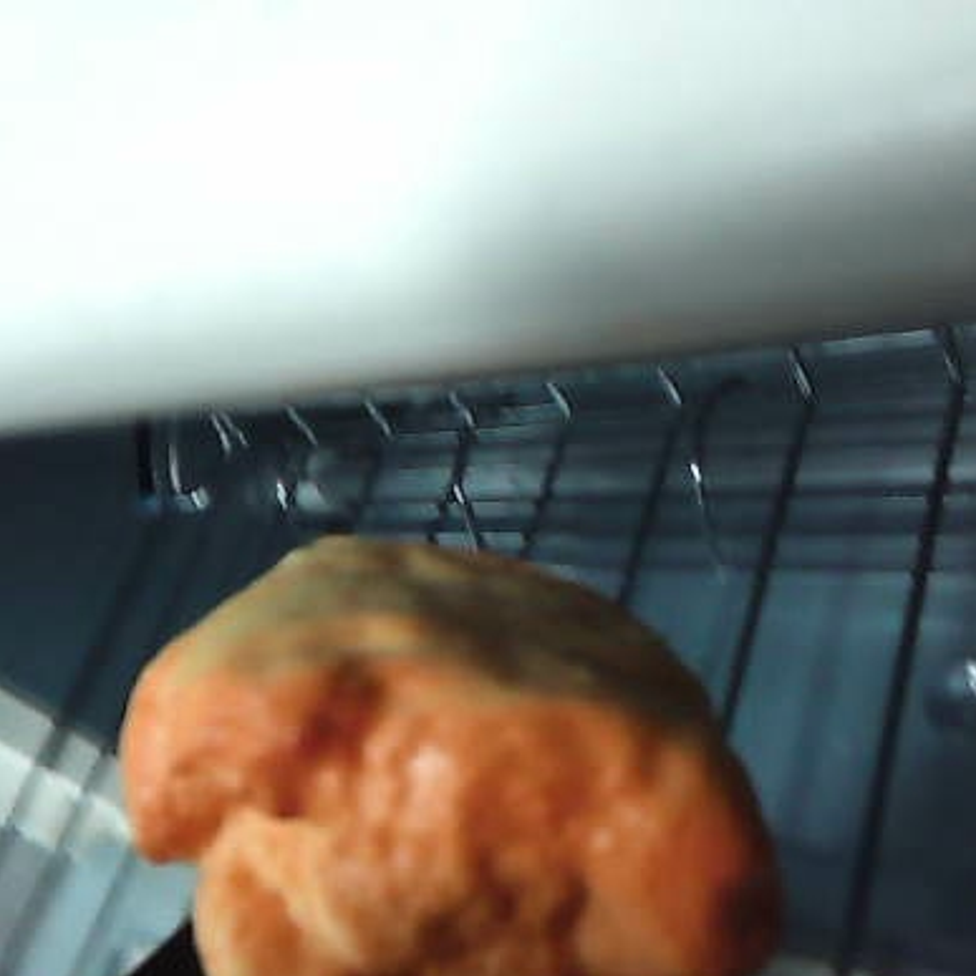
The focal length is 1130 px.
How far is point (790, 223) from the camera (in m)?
0.067
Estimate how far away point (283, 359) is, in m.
0.093
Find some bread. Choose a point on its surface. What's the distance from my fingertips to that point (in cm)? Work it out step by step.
Where the fingertips would meet: pixel (427, 874), depth ≈ 12.3 cm
Bread: pixel (462, 805), depth ≈ 7.4 cm
Ahead = object depth − fingertip depth = 7.4 − 12.3 = -4.9 cm
Right of the fingertips ≈ 0.2 cm
Down from the fingertips ≈ -1.6 cm
Total distance = √(ahead² + right² + down²) = √((-4.9)² + 0.2² + (-1.6)²) = 5.2 cm
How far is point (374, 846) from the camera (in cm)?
7.5
